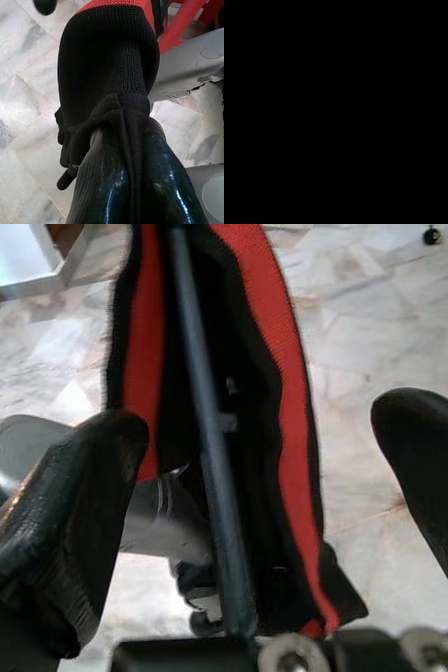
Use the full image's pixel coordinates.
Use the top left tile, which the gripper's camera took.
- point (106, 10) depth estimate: 4 in
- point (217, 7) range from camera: 38 in
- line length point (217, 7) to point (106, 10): 44 in
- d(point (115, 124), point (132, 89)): 1 in
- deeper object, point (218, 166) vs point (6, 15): point (6, 15)
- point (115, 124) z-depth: 3 in
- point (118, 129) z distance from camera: 3 in
